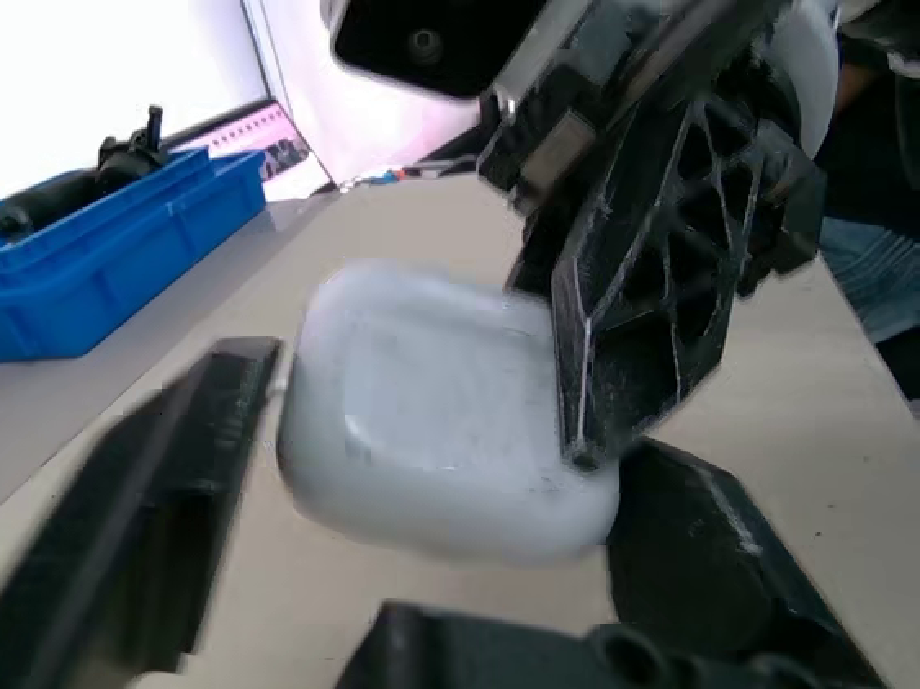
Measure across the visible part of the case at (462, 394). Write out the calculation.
Actual size ≈ 4.0 cm
Edges: (430, 552), (485, 285)
Apparent size = √((485 − 430)² + (552 − 285)²) = 273 px
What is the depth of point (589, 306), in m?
0.087
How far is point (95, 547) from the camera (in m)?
0.063
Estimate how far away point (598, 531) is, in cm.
8.7
